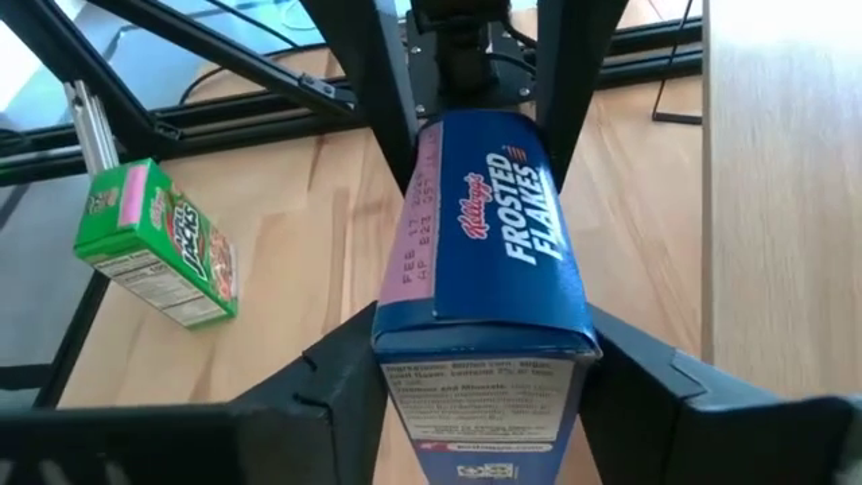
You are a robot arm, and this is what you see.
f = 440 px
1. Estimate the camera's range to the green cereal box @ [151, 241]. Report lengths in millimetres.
275 mm.
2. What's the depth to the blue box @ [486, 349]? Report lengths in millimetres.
76 mm.
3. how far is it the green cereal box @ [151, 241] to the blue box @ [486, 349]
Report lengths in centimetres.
27.6 cm.
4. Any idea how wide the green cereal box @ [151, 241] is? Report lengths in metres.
0.075 m.
